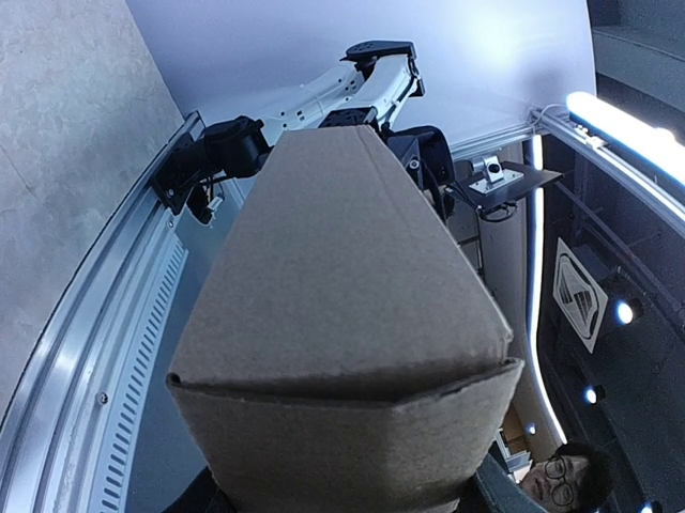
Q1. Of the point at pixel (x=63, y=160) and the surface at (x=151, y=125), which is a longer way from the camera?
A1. the surface at (x=151, y=125)

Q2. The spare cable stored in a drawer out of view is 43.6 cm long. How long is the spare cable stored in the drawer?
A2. 43.6 cm

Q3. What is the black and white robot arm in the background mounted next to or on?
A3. a metal frame rail

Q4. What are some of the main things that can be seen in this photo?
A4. cardboard box, robot arm, metal rails, lights, a person

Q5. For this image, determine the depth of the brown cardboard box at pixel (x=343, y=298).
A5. 0.063 metres

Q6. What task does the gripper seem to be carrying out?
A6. holding a cardboard box

